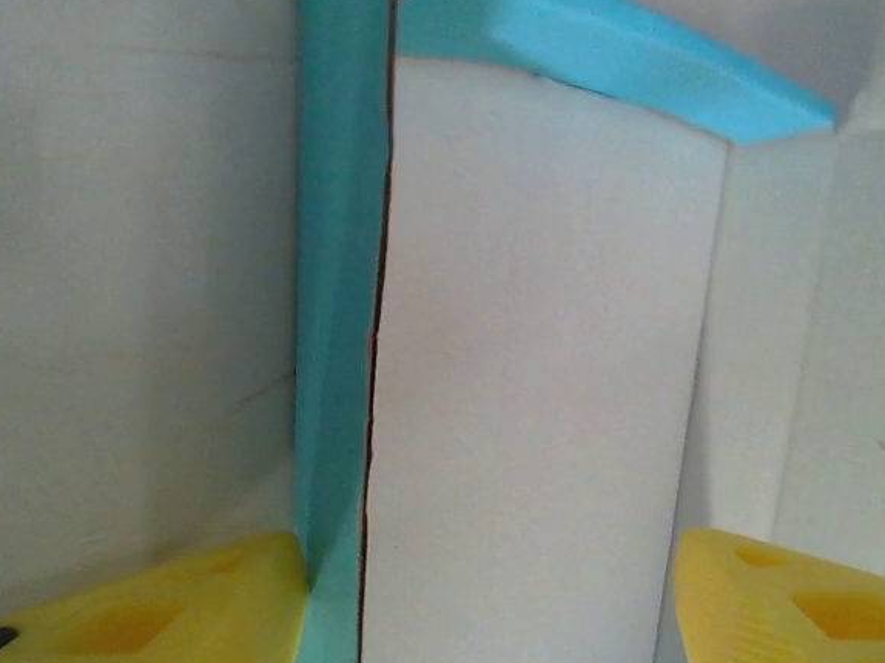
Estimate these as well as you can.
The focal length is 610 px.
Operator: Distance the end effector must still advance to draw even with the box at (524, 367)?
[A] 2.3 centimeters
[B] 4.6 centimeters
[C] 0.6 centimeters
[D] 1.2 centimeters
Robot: [B]
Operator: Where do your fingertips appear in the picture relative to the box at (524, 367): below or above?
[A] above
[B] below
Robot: [B]
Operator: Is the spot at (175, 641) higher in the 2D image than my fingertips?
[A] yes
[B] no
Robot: [B]
